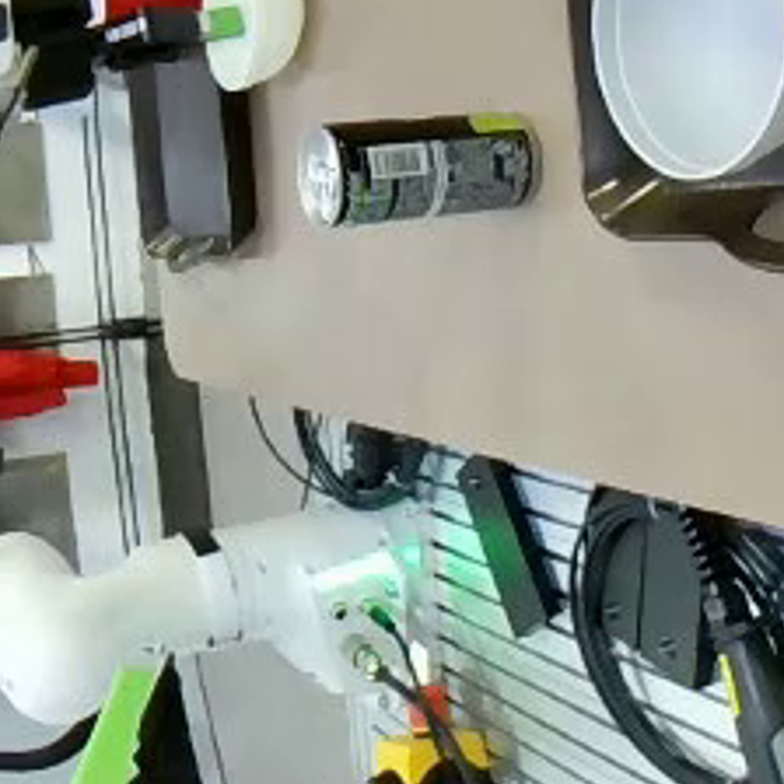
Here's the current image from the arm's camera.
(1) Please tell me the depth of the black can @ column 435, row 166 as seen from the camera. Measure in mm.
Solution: 616
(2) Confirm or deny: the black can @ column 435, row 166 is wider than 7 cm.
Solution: no
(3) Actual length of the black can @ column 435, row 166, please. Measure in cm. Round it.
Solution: 12
